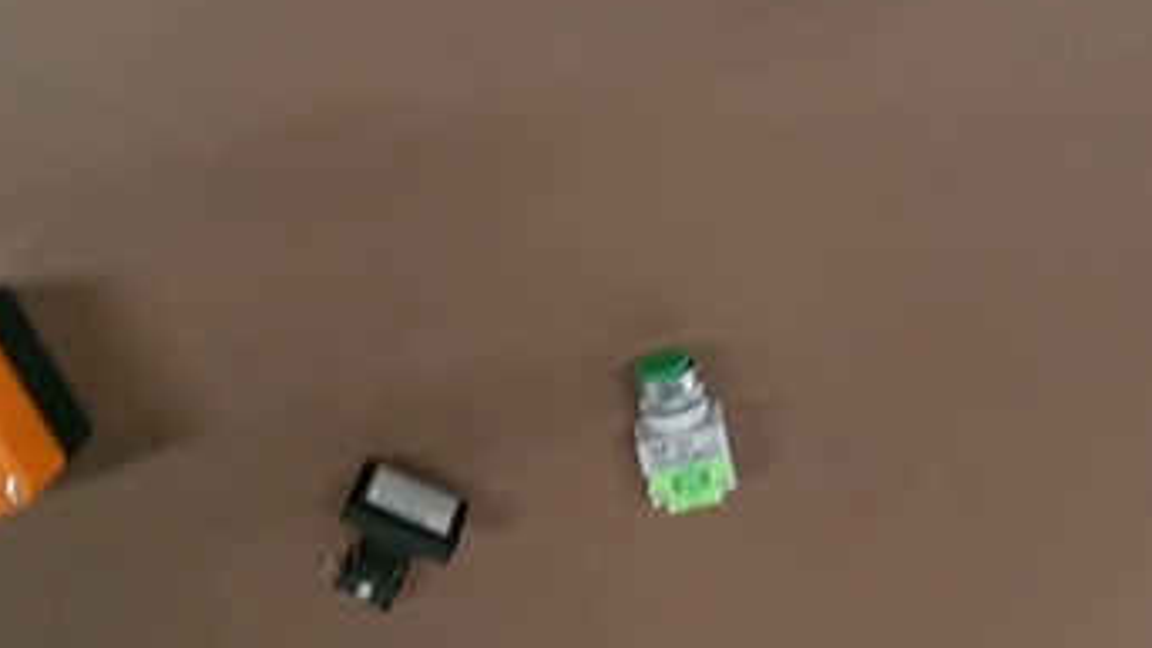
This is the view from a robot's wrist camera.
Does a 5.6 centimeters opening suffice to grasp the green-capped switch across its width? Yes
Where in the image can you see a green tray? No green tray visible
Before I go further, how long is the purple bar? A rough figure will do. Purple bar not visible
